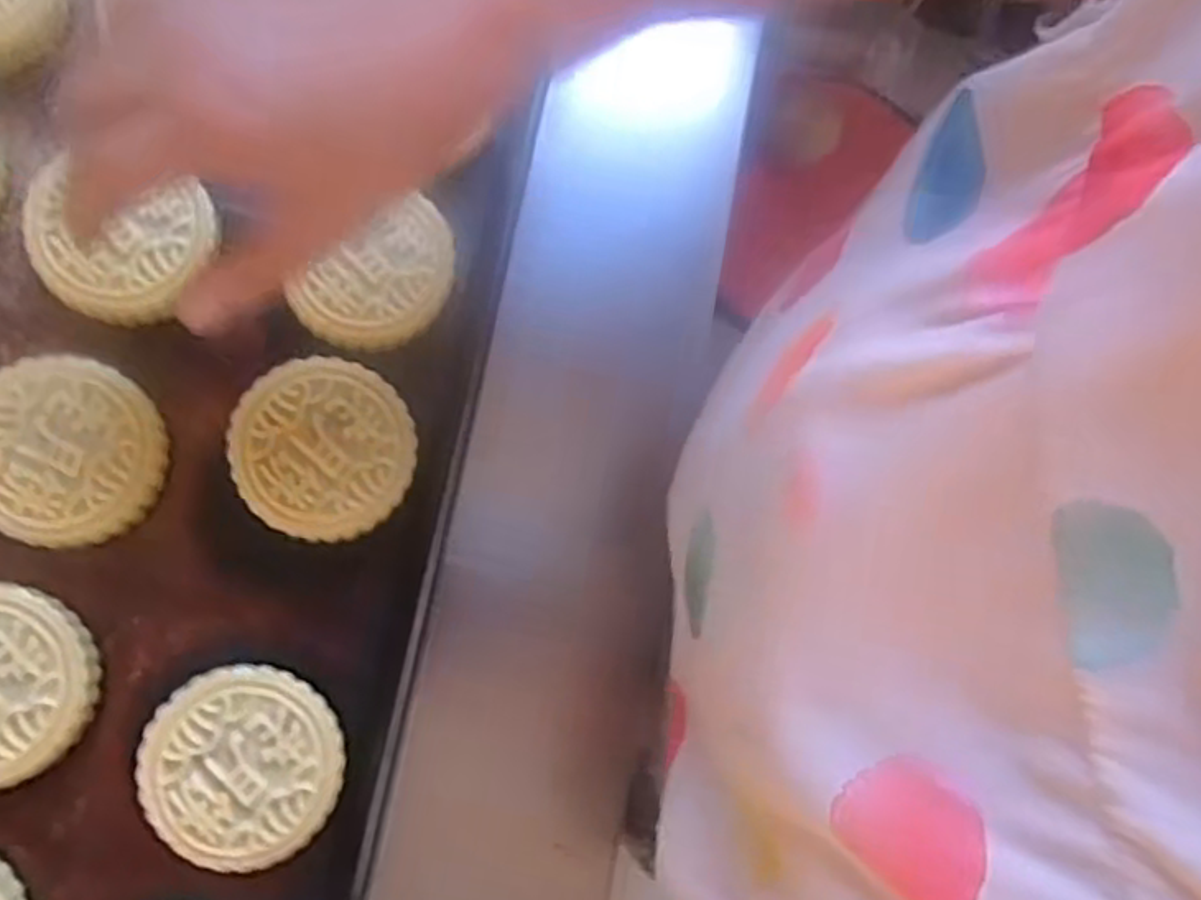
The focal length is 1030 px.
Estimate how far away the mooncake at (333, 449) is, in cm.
41.4
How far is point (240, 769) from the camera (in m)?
0.372
